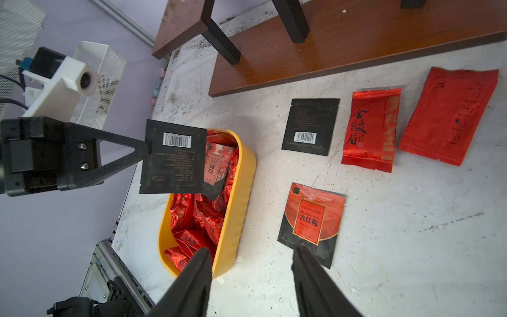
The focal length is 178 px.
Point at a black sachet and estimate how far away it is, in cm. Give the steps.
Location: (173, 159)
Endpoints: (147, 156), (204, 161)
Size in pixels = sqrt((204 - 147)^2 + (161 - 156)^2) = 57 px
Real size ≈ 7.3 cm
Distance = focal length * real size / size in pixels = 178 * 7.3 / 57 = 22.8 cm
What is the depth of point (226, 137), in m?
0.309
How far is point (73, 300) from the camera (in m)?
0.376
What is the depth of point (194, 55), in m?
0.579
